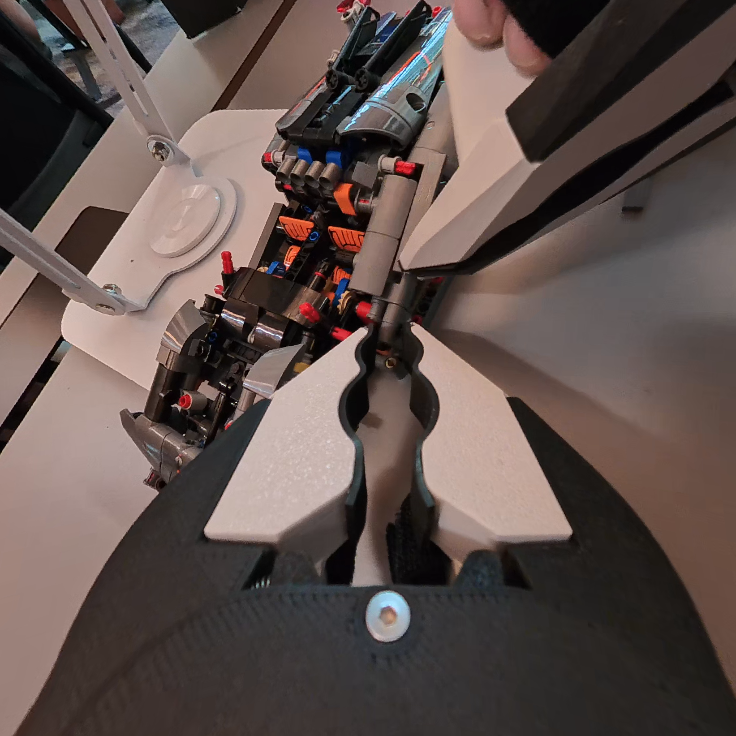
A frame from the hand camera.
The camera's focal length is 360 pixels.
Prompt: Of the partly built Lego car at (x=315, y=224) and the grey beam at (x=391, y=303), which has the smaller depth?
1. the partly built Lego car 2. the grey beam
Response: 2. the grey beam

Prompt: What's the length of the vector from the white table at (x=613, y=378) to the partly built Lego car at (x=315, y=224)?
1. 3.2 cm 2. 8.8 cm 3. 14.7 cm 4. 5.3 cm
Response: 3. 14.7 cm

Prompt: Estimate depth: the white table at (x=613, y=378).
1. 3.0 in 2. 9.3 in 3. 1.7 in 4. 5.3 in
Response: 4. 5.3 in

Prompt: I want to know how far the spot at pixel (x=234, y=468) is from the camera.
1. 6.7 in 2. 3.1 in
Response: 2. 3.1 in

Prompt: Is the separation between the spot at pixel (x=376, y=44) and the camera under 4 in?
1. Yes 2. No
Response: 2. No

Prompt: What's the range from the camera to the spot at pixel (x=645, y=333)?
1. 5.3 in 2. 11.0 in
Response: 1. 5.3 in

